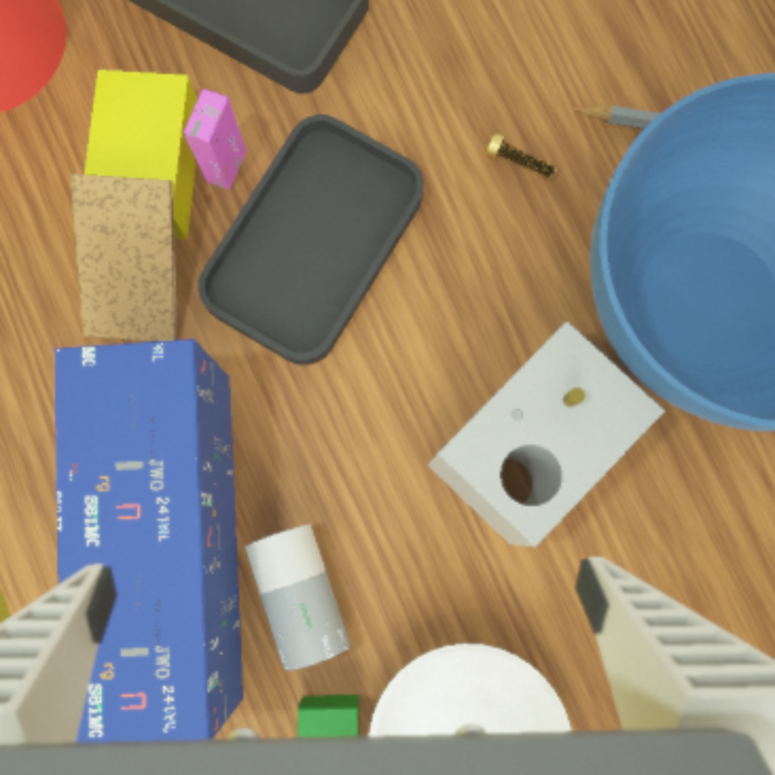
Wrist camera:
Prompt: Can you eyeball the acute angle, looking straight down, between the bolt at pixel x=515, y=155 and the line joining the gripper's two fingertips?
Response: ~28°

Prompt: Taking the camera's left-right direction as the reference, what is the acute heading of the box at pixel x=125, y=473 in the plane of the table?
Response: ~86°

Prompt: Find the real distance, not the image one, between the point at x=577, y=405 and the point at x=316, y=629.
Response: ~15.2 cm

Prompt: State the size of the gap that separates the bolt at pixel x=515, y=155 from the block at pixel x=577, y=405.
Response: ~9.1 cm

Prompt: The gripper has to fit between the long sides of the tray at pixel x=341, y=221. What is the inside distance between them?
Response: ~6.9 cm

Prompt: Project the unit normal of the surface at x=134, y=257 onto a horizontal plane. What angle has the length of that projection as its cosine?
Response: ~61°

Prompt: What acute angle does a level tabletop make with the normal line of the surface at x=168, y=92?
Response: ~90°

